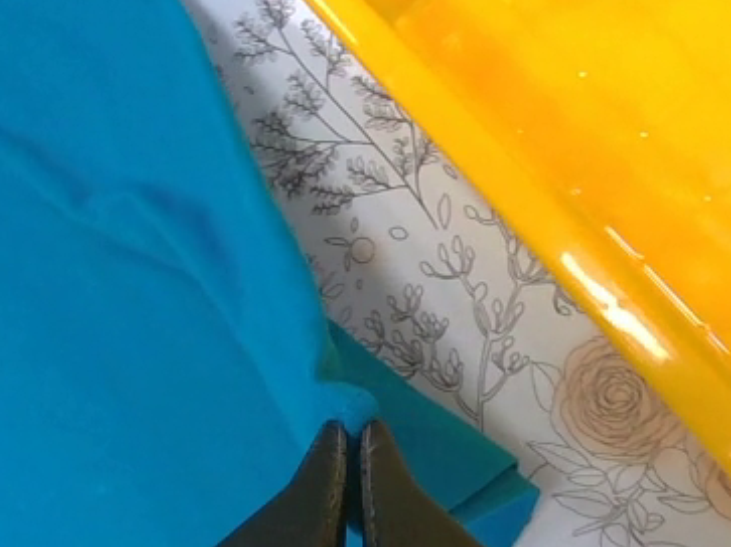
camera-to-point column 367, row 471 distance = 11.4 cm
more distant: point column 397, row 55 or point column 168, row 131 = point column 168, row 131
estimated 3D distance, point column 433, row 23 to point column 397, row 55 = 7.0 cm
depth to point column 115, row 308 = 30.2 cm
